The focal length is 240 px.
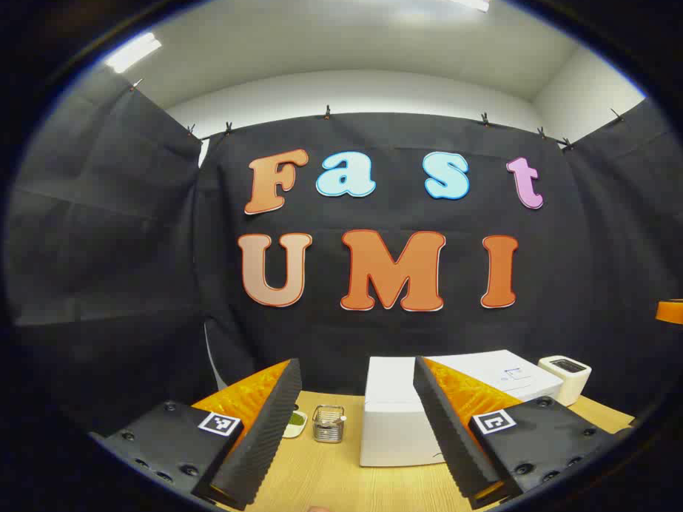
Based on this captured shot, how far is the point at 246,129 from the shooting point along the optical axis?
1061 mm

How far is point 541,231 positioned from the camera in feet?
2.517

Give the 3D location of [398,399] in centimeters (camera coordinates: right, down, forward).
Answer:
(9.9, 29.1, 34.4)

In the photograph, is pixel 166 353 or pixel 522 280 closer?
pixel 166 353

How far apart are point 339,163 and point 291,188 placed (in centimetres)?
23.2

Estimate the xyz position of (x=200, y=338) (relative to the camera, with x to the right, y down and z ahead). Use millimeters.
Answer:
(-627, 404, 851)

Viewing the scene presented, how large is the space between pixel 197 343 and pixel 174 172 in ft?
2.887

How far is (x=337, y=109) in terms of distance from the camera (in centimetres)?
107.0

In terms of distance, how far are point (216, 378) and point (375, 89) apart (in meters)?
1.938

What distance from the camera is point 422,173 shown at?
2.818 ft

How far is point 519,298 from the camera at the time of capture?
2.466ft

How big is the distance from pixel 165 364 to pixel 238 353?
360 millimetres

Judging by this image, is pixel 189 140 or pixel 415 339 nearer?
pixel 415 339

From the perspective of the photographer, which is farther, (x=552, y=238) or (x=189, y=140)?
(x=189, y=140)

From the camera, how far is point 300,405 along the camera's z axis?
0.663 metres

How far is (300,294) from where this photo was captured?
0.864 metres

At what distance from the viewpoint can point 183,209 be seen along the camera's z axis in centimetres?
89.8
